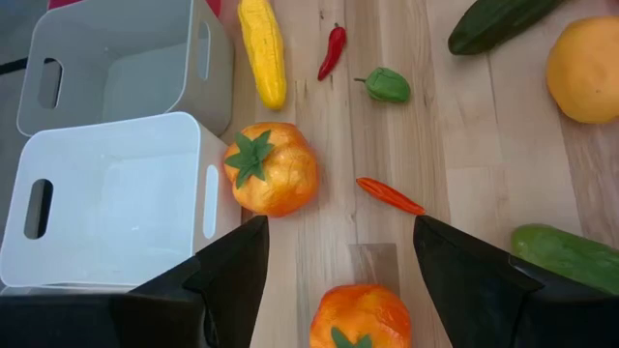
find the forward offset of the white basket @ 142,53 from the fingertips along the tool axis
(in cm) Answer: Around 31.4 cm
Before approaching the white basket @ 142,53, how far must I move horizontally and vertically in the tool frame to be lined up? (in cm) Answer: 22.0 cm to the left; 6.8 cm up
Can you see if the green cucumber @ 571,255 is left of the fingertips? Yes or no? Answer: No
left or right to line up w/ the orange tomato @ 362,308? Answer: Right
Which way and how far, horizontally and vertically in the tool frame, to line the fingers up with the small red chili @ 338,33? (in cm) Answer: 1.5 cm to the right; 8.3 cm up
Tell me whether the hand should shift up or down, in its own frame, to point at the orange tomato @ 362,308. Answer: Down
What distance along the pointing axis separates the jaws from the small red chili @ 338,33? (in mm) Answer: Around 235 mm
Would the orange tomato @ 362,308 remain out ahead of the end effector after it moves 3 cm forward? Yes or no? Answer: Yes
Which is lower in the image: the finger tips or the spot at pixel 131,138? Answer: The finger tips
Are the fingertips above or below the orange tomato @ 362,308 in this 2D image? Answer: Above
